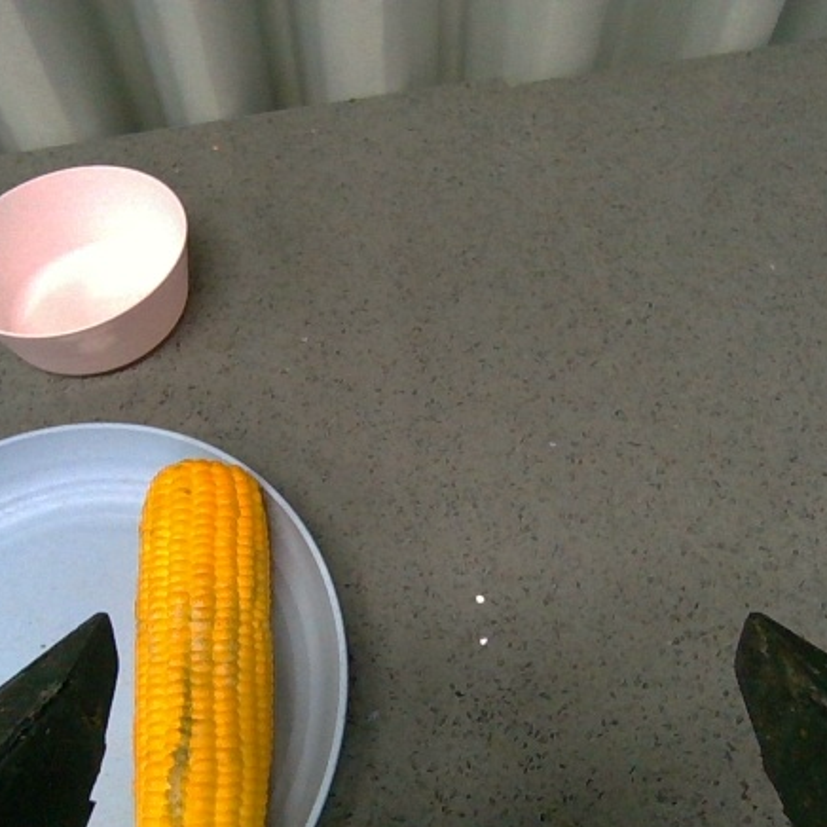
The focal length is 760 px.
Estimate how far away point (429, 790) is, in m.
0.268
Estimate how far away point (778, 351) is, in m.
0.364
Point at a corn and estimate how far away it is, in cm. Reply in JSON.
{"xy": [205, 662], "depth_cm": 24.7}
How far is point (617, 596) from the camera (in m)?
0.302
